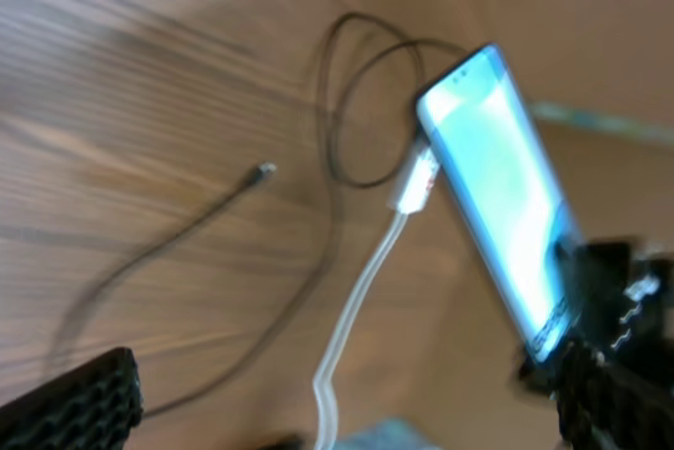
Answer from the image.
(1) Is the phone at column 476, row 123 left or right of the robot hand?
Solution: right
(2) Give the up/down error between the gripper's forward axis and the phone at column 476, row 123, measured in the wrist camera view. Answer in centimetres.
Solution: 3.0 cm up
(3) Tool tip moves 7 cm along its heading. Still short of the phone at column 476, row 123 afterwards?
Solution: yes
